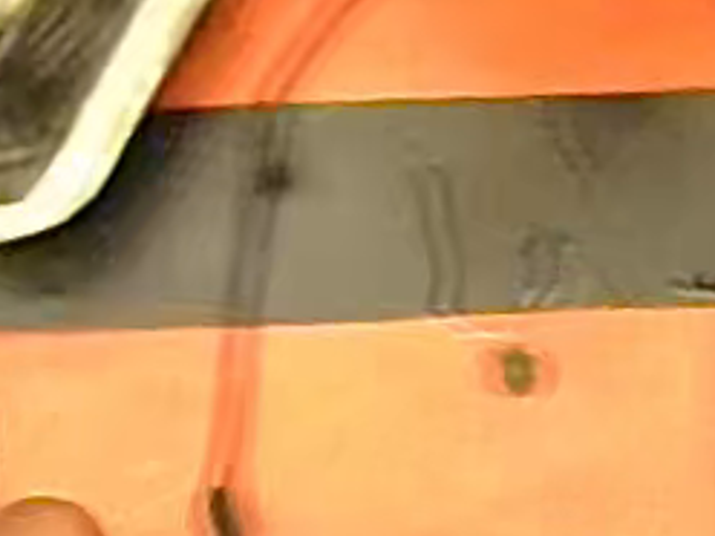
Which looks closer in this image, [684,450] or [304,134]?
[684,450]

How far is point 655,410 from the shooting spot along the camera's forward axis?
2.038 feet

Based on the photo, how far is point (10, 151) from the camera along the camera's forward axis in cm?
69.4

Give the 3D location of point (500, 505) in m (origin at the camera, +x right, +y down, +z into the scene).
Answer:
(0.055, 0.092, 0.633)

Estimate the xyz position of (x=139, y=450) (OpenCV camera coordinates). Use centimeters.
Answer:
(-8.3, 7.0, 64.7)

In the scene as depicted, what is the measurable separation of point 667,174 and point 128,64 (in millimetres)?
223

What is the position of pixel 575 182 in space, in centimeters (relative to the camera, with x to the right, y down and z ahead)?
(9.1, -3.6, 68.1)

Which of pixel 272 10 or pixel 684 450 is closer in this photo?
pixel 684 450

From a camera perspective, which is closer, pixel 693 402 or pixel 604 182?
pixel 693 402

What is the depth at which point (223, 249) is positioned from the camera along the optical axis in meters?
0.680

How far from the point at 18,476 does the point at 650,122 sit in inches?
11.42

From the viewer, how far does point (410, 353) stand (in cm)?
64.3

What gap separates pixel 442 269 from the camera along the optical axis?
677 mm

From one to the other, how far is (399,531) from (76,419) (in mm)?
134

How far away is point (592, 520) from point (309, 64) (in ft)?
0.731

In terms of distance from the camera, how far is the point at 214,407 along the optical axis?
646 millimetres

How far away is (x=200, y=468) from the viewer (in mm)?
640

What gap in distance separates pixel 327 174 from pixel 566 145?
3.95 inches

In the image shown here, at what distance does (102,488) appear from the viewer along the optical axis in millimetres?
644

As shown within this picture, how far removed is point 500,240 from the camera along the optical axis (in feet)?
2.229

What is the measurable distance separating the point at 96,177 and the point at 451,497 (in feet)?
0.612
